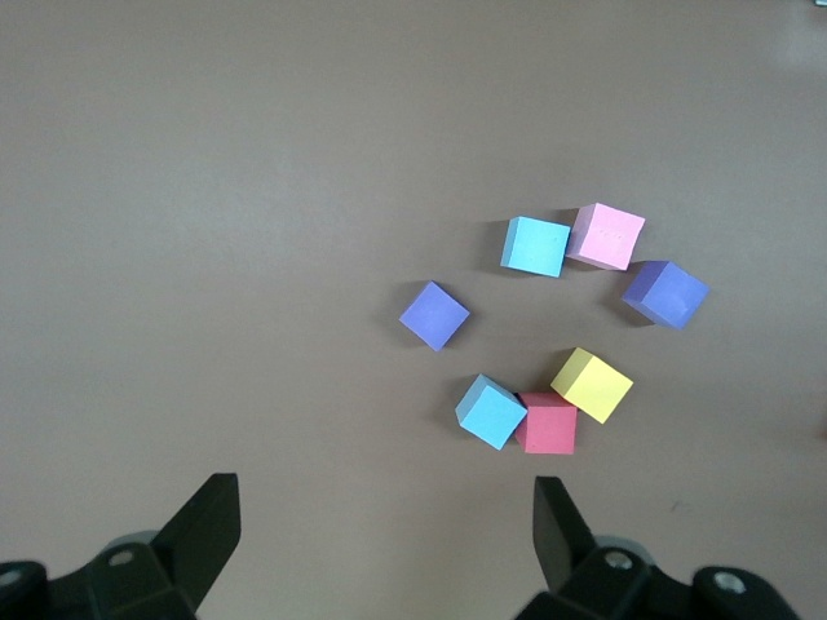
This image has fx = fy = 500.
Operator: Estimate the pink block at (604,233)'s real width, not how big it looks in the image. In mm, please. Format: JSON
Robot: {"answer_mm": 74}
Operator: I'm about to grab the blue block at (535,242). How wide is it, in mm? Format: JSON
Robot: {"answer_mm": 67}
